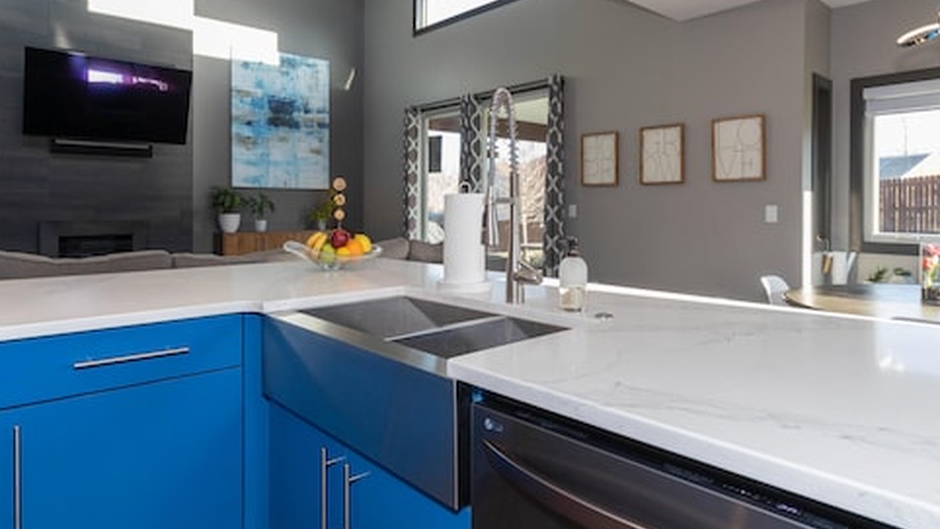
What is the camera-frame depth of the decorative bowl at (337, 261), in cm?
232.7
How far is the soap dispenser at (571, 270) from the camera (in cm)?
143.8
